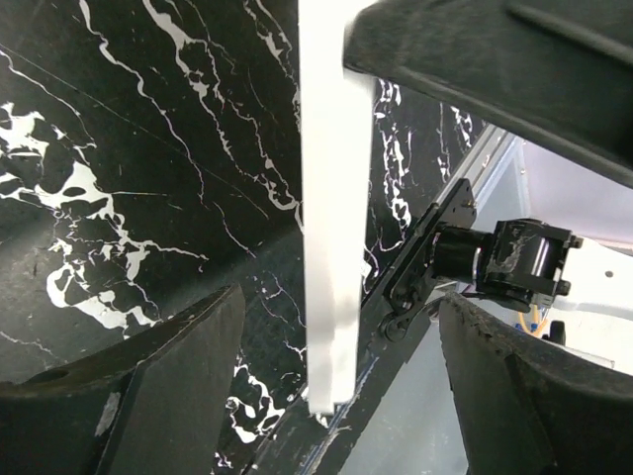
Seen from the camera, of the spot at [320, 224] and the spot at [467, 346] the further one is the spot at [320, 224].
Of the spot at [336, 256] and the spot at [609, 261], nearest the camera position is the spot at [336, 256].
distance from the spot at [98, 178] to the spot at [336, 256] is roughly 16.0 cm
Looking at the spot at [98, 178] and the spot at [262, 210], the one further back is the spot at [262, 210].
